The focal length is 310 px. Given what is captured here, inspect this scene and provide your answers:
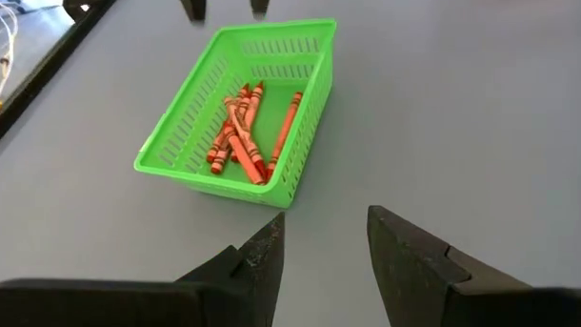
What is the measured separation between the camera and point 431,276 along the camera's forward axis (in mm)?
62

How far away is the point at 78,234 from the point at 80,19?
1.366 ft

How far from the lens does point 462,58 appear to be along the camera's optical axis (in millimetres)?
256

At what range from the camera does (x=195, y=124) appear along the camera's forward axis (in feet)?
0.827

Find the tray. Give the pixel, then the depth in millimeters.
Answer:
[240,115], 273 millimeters

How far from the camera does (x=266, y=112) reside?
28.3 cm

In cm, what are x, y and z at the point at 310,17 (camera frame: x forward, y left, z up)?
(34.6, -2.3, 16.3)

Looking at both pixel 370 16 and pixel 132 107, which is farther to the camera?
pixel 132 107

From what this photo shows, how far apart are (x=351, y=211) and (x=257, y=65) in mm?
164

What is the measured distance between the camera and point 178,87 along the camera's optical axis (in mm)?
349

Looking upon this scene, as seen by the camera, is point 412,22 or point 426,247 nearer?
point 426,247

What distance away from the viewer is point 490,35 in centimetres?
26.0

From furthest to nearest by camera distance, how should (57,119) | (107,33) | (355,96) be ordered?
(107,33), (57,119), (355,96)

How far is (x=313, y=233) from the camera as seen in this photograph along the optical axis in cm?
20.9

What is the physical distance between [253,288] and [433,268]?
0.037m

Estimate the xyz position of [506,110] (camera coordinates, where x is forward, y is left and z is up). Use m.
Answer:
(0.220, -0.155, 0.038)

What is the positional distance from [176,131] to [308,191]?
0.109 metres

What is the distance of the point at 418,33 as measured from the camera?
0.285 m
